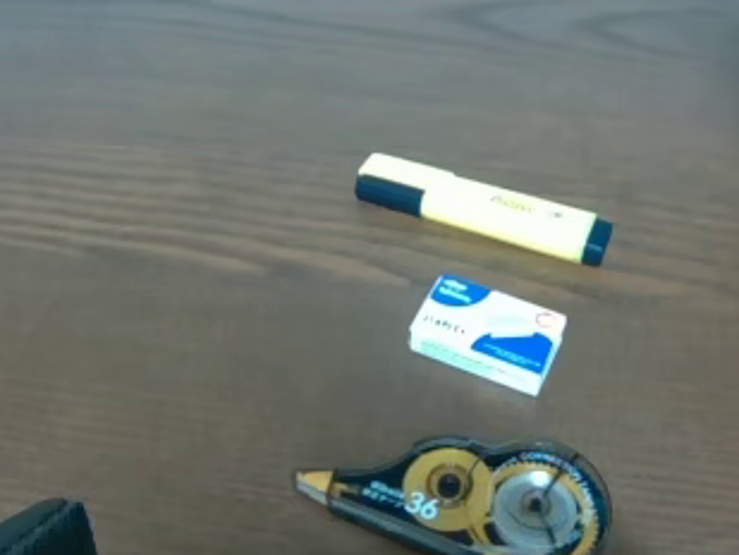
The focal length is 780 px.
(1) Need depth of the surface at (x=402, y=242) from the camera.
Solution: 344 millimetres
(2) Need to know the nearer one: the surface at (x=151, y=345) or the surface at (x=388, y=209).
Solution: the surface at (x=151, y=345)
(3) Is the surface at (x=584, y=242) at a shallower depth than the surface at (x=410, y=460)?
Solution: no
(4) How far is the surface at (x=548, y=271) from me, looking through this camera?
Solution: 329 millimetres
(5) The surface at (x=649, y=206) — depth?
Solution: 359 millimetres
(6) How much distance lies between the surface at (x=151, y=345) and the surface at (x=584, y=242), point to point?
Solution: 180 millimetres
